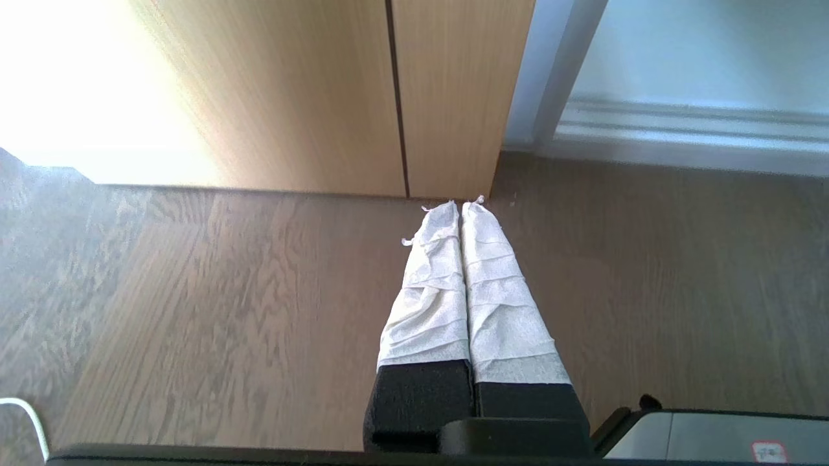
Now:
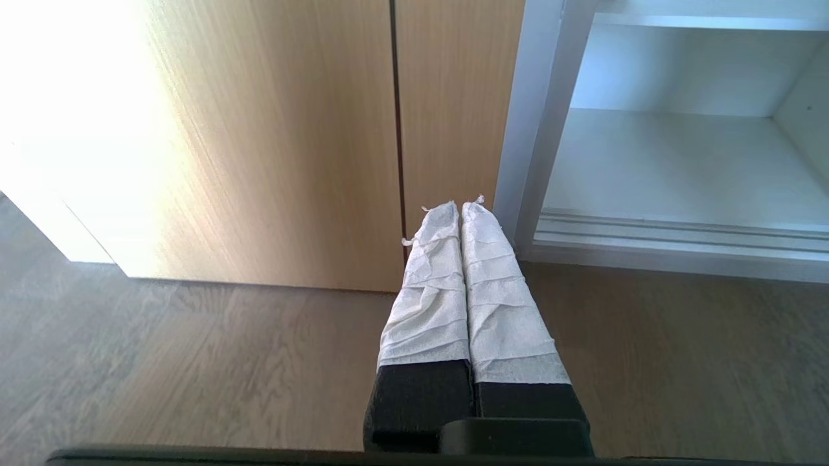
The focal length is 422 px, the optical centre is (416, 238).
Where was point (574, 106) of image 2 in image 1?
out of view
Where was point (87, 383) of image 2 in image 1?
[73, 300]
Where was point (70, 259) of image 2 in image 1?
[27, 163]
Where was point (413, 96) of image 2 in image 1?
out of view
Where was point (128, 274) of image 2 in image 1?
[94, 182]
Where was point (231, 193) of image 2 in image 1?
[186, 89]
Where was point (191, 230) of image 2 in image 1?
[150, 133]
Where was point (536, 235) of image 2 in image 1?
[558, 128]
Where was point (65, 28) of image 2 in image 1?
out of view
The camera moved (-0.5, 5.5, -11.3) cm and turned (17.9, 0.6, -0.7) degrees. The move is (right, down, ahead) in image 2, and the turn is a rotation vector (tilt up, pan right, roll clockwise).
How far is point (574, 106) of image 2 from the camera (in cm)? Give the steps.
Match in image 1: out of view, so can't triangulate
Depth: about 126.3 cm
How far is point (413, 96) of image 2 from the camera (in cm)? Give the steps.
Match in image 1: out of view, so can't triangulate
Depth: about 58.1 cm
